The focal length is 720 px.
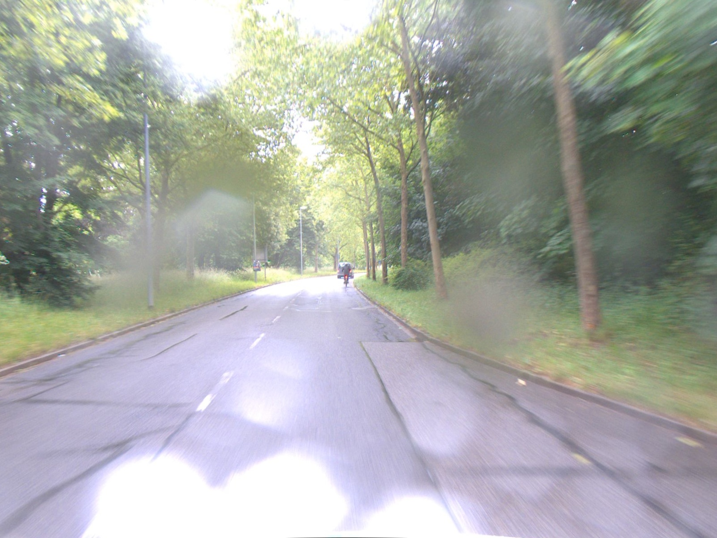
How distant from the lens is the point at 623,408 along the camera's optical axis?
25.5 feet

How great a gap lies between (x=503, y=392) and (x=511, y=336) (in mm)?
3212

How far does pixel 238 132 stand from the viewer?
3205cm

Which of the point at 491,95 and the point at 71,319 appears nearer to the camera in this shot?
the point at 491,95

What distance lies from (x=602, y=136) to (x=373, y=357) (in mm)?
6106

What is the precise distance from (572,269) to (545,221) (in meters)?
2.75

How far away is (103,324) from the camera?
696 inches

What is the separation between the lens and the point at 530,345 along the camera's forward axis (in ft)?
36.7

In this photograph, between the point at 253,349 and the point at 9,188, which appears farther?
the point at 9,188

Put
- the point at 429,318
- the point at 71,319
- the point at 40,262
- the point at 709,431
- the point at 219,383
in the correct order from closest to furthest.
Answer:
1. the point at 709,431
2. the point at 219,383
3. the point at 429,318
4. the point at 71,319
5. the point at 40,262

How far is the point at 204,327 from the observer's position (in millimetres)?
19655

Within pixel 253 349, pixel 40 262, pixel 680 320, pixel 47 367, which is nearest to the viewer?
pixel 680 320

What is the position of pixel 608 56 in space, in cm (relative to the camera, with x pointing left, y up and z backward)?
(-210, 170, -612)

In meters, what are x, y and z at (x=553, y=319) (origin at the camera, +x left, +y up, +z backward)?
(-3.75, -0.93, -14.05)

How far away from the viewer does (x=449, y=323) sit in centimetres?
1503

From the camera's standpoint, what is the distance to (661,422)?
7120 mm

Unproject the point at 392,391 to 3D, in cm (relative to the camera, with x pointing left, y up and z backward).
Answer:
(-44, -149, -927)

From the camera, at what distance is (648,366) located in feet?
29.6

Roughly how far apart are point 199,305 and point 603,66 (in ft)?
80.7

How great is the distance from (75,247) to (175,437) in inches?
737

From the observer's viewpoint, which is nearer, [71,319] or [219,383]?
[219,383]

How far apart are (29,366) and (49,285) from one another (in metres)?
11.1

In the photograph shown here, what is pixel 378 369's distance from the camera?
1124cm
